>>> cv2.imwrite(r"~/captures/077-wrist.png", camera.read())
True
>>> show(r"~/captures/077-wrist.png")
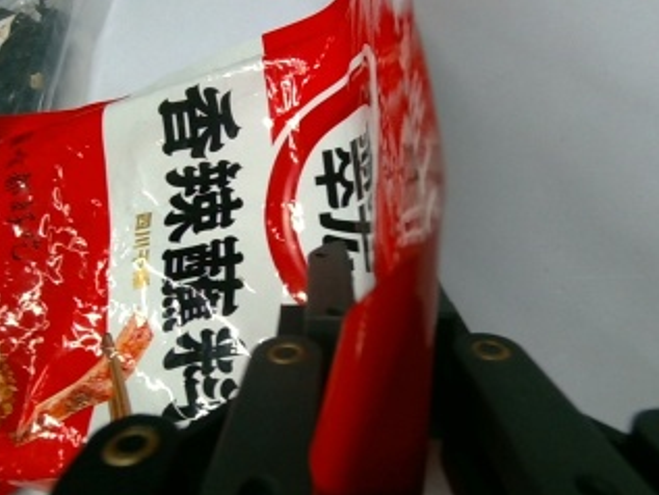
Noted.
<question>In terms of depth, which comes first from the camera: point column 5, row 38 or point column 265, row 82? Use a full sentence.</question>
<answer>Of point column 5, row 38 and point column 265, row 82, the camera is closer to point column 265, row 82.</answer>
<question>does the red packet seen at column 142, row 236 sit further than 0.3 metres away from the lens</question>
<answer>nope</answer>
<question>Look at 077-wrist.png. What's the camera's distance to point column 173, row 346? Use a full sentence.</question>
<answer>The depth of point column 173, row 346 is 0.128 metres.</answer>
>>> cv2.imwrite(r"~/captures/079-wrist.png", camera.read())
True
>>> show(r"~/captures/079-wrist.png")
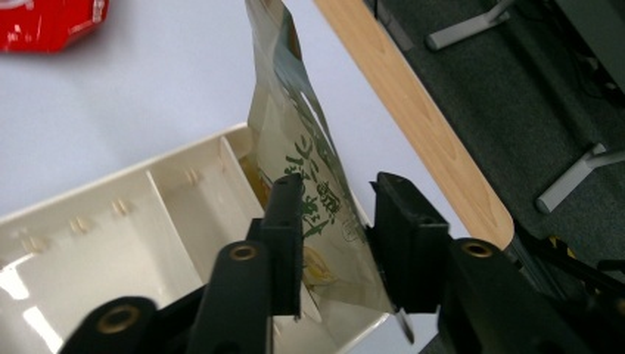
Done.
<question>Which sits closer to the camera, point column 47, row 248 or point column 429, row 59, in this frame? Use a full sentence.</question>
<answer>Comparing point column 47, row 248 with point column 429, row 59, the nearer to the camera is point column 47, row 248.</answer>
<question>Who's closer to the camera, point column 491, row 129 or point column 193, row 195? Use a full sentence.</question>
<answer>For point column 491, row 129 versus point column 193, row 195, closer to the camera is point column 193, row 195.</answer>
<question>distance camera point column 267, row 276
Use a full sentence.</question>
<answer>In camera coordinates, point column 267, row 276 has a depth of 0.062 metres.</answer>
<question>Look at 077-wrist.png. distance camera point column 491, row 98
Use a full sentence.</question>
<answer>The z-distance from the camera to point column 491, row 98 is 0.124 metres.</answer>
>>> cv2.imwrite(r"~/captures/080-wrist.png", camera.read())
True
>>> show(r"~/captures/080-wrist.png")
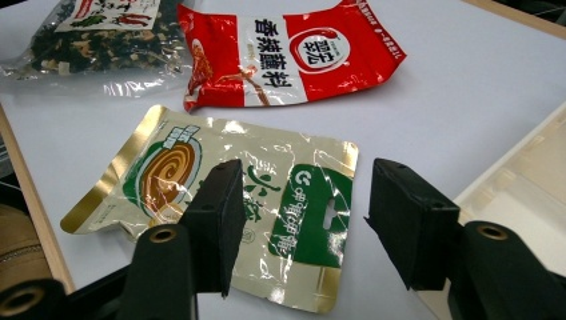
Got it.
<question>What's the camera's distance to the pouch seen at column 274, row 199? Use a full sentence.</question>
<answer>In camera coordinates, the pouch seen at column 274, row 199 has a depth of 0.204 metres.</answer>
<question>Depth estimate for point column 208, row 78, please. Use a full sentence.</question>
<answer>The estimated depth of point column 208, row 78 from the camera is 0.262 metres.</answer>
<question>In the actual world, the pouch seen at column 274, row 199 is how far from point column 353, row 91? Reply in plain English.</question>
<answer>Straight-line distance, the pouch seen at column 274, row 199 to point column 353, row 91: 0.130 metres.</answer>
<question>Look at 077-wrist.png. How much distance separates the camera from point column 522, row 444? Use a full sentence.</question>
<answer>From the lens, point column 522, row 444 is about 0.053 metres away.</answer>
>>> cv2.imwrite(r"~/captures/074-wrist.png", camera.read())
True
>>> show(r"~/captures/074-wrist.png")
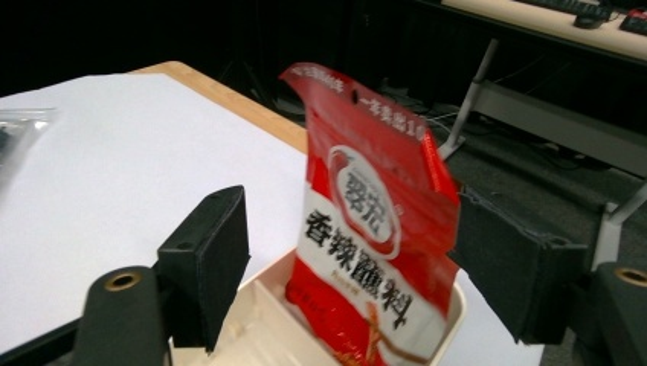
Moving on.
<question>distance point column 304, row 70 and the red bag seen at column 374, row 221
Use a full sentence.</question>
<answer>Taking depth into account, point column 304, row 70 and the red bag seen at column 374, row 221 are 0.106 metres apart.</answer>
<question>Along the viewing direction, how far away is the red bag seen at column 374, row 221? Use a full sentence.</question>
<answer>The camera depth at the red bag seen at column 374, row 221 is 0.198 metres.</answer>
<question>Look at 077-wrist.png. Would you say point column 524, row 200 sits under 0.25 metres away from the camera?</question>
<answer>yep</answer>
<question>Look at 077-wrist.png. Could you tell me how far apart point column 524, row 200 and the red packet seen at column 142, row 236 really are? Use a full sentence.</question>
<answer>A string stretched from point column 524, row 200 to the red packet seen at column 142, row 236 would measure 0.114 metres.</answer>
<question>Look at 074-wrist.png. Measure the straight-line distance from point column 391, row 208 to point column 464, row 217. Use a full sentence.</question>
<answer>The straight-line distance between point column 391, row 208 and point column 464, row 217 is 0.082 metres.</answer>
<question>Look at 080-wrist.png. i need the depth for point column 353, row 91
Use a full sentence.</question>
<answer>Point column 353, row 91 is at a depth of 0.264 metres.</answer>
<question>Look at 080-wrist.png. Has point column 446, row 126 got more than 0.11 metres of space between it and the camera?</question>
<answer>yep</answer>
